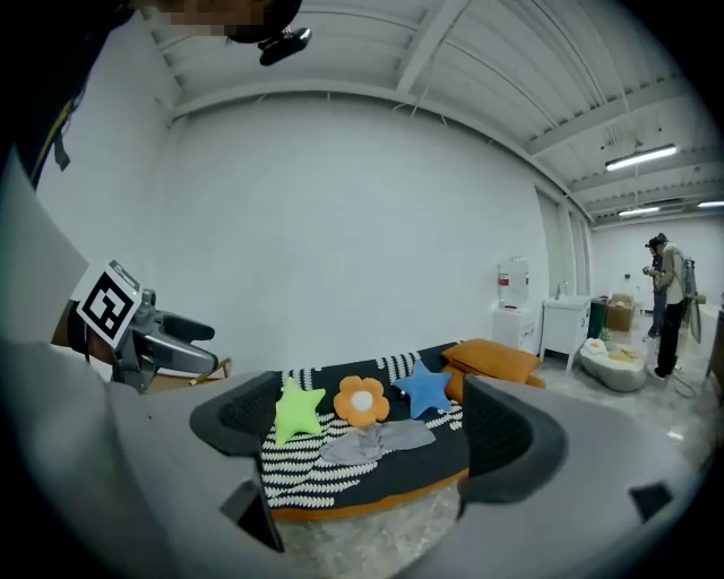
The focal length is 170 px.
What's the camera depth reading for pixel [353, 259]? No need to be exact.
Approximately 44 inches
Checking: how far is pixel [355, 323] from my camera right now? No need to be exact.
Approximately 44 inches
Give the depth of pixel [238, 216] relative to the camera. No need to be exact.
Approximately 37 inches
How far off is pixel [451, 402] from whoever took this picture? No need to be exact.
Approximately 36 inches
Are the camera and pixel [321, 407] separated by more than 90 inches? (yes/no)
No
Need the farther of pixel [385, 250] and pixel [420, 377] from the camera.
Pixel [385, 250]
Estimate how far pixel [238, 216] lies from pixel [321, 407] in the physical scene. No need to be exact.
Approximately 54 inches
